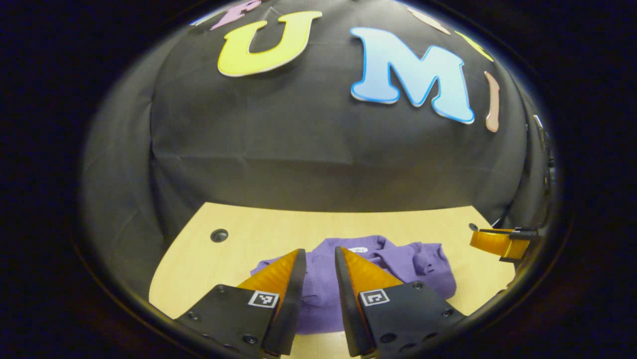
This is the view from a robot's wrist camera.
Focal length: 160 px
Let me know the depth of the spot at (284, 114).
0.37 metres.
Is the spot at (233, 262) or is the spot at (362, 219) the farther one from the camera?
The spot at (362, 219).
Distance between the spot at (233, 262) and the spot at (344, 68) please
0.60 metres.
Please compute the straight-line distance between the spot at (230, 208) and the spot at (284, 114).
0.39 metres.
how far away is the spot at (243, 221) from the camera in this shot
0.44 metres.
